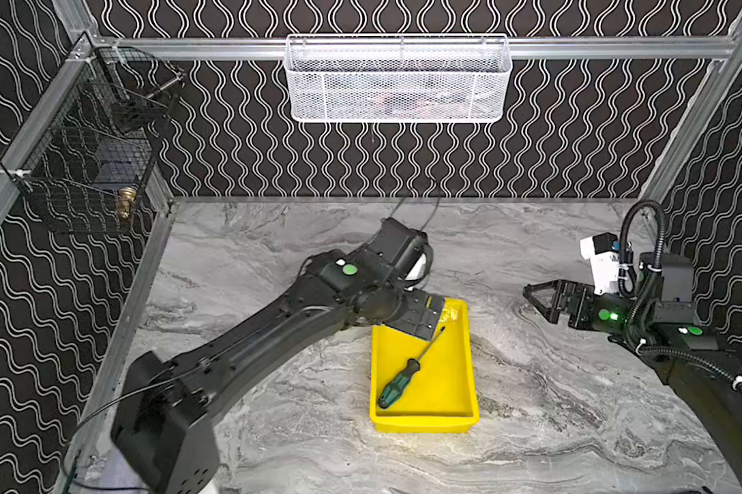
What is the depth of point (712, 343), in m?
0.584
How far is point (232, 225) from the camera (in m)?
1.184
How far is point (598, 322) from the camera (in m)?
0.725
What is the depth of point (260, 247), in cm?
114.3
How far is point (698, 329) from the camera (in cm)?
60.6
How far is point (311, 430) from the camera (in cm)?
88.7
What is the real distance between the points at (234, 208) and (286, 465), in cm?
62.5
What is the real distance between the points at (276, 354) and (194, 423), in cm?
10.8
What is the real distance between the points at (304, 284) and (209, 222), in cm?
72.8
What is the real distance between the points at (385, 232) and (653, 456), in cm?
62.4
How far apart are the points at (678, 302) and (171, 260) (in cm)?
97.3
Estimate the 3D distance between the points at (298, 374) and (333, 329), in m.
0.431
